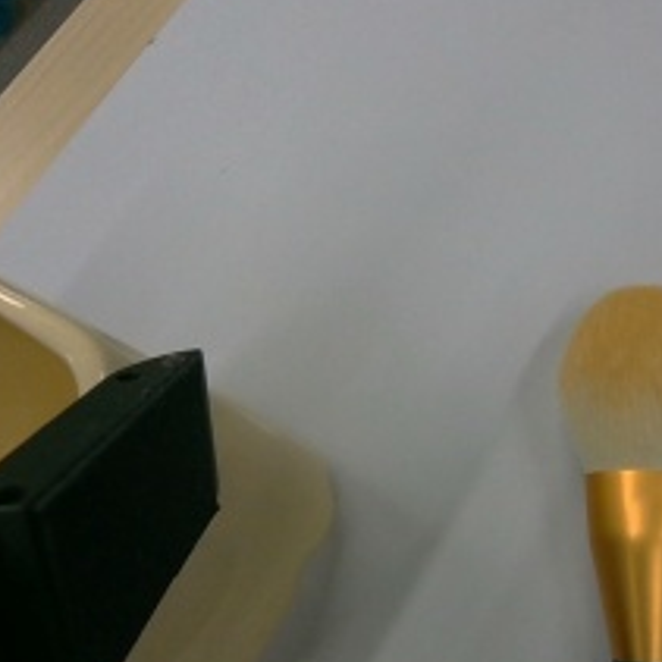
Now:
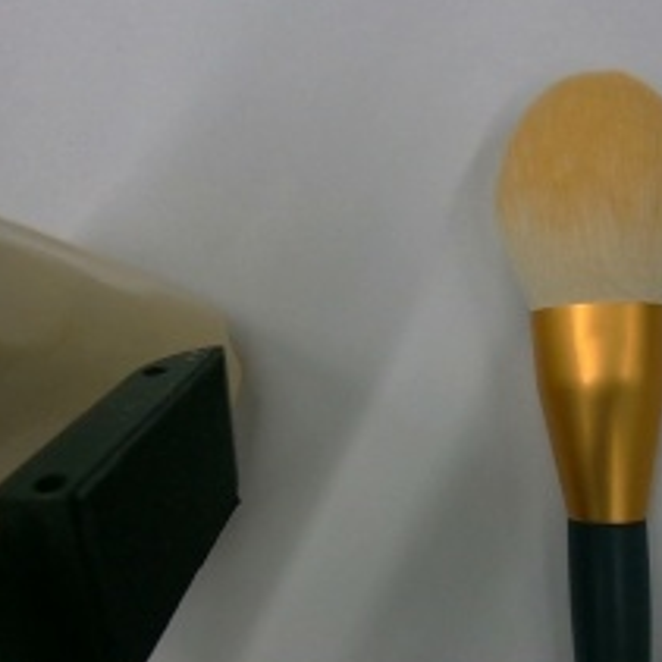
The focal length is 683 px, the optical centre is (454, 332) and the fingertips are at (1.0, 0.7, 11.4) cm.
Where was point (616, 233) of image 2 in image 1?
[659, 413]
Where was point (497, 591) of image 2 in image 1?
out of view
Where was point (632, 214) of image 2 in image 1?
out of view
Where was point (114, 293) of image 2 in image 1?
[259, 432]
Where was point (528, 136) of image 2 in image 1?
[588, 332]
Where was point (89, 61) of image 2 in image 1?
[230, 246]
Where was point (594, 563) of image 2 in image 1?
out of view
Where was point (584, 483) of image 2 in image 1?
[628, 627]
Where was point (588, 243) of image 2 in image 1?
[635, 419]
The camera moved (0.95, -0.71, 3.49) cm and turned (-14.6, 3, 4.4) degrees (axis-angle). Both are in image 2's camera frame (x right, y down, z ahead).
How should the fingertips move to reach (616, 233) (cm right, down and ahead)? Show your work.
In image 1: (659, 413)
Lens distortion: small
With the camera's turn undone = (659, 413) rotated by (14.6, -3, -4.4) degrees = (620, 224)
Shift in y = 224 − 233 = -9 px, too small to triangulate
Depth by eye ≈ 13.8 cm
Right of the camera = (x − centre x) × depth / focal length = (616 − 454) × 13.8 / 683 = 3.3 cm
Down from the camera = (y − centre y) × depth / focal length = (233 − 332) × 13.8 / 683 = -2.0 cm
Offset = (right, down, depth) − fingertips = (3.3, -2.0, 13.8) − (1.0, 0.7, 11.4) = (2.3, -2.7, 2.4) cm
Would the fingertips close on that exact spot? no
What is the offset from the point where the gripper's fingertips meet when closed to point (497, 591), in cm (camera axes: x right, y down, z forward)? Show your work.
In image 1: out of view, so can't triangulate
Depth by eye ≈ 16.0 cm
Right of the camera = (x − centre x) × depth / focal length = (497 − 454) × 16.0 / 683 = 1.0 cm
Down from the camera = (y − centre y) × depth / focal length = (591 − 332) × 16.0 / 683 = 6.1 cm
Offset = (right, down, depth) − fingertips = (1.0, 6.1, 16.0) − (1.0, 0.7, 11.4) = (0.0, 5.4, 4.6) cm
Would the fingertips close on that exact spot? no
